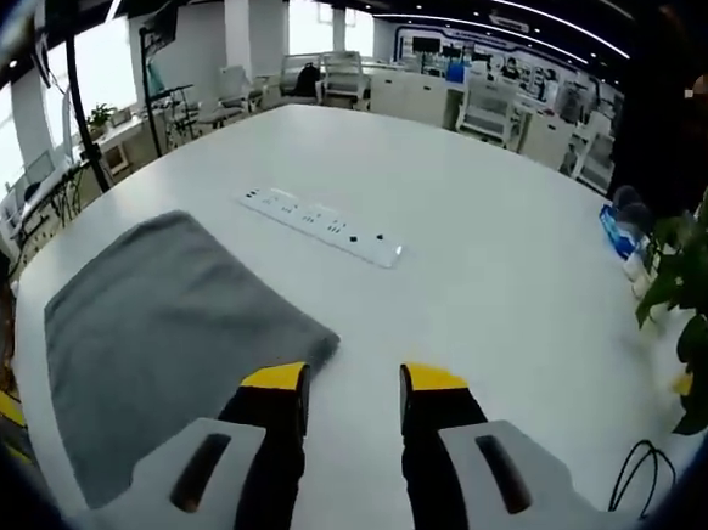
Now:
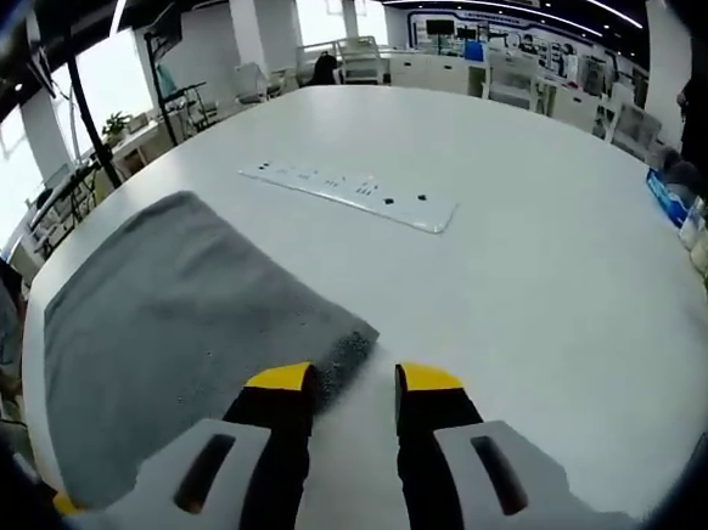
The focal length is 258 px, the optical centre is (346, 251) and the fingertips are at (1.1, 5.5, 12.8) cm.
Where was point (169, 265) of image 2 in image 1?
[170, 281]
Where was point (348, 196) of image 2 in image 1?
[321, 232]
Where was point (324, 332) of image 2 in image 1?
[304, 337]
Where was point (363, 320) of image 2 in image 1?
[332, 331]
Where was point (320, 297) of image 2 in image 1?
[300, 311]
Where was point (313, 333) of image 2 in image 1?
[297, 337]
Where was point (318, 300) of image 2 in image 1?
[298, 314]
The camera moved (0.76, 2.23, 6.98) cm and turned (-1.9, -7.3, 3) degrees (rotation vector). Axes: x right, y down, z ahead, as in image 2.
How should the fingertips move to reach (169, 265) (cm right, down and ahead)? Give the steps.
Match in image 1: (170, 281)
Lens distortion: large, but it has little effect on this depth
Without the rotation = (170, 281) rotated by (1.9, 7.3, -3) degrees = (216, 278)
Disparity in x = 216 - 169 = 47 px
Pixels from centre = 216 - 346 = -130 px
Depth = (focal length · move right - pixels from centre · move ahead) / disparity = (258 · 0.76 - (-130) · 6.98) / 47 = (196.08 - (-907.4)) / 47 = 1103.48 / 47 = 23.5 cm
Right of the camera ≈ -19.5 cm
Down from the camera ≈ 1.6 cm
Offset = (right, down, depth) - fingertips = (-19.5, 1.6, 23.5) - (1.1, 5.5, 12.8) = (-20.6, -3.9, 10.7) cm
Is that point where the fingertips would close? no
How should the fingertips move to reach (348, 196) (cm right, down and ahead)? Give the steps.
Match in image 1: (321, 232)
Lens distortion: small
Without the rotation = (321, 232) rotated by (1.9, 7.3, -3) degrees = (353, 224)
Disparity in y = 224 - 196 = 28 px
Pixels from centre = 224 - 251 = -27 px
Depth = (focal length · move down - pixels from centre · move ahead) / disparity = (258 · 2.23 - (-27) · 6.98) / 28 = (575.34 - (-188.46)) / 28 = 763.8 / 28 = 27.3 cm
Right of the camera = (x - centre x) · depth / focal length = (348 - 346) · 27.3 / 258 = 0.2 cm
Down from the camera = (y - centre y) · depth / focal length = (196 - 251) · 27.3 / 258 = -5.8 cm
Offset = (right, down, depth) - fingertips = (0.2, -5.8, 27.3) - (1.1, 5.5, 12.8) = (-0.9, -11.3, 14.5) cm
Is that point where the fingertips would close? no
